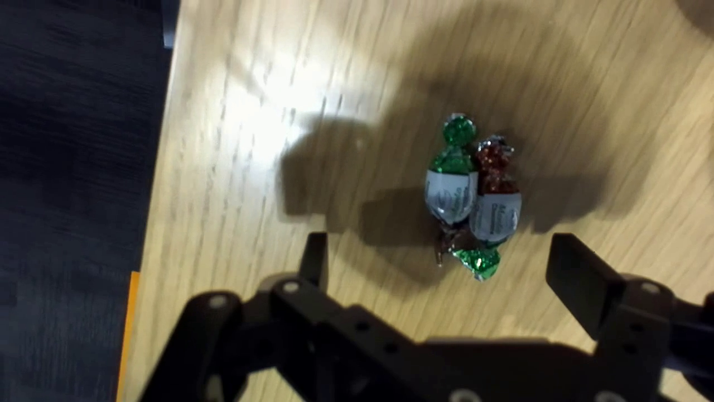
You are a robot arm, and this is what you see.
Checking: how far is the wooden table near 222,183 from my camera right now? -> 17.4 cm.
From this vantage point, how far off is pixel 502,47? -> 15.8 cm.
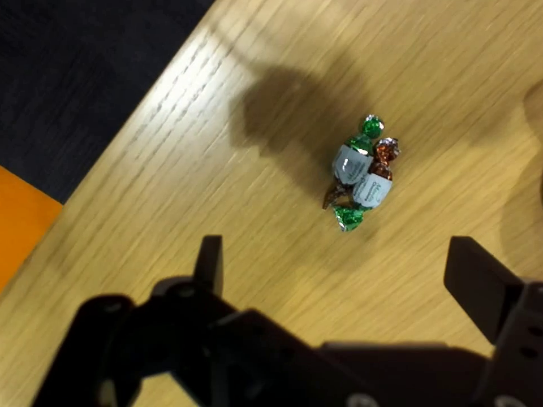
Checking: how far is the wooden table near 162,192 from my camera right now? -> 26.8 cm.
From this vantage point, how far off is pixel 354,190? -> 26.1 cm.
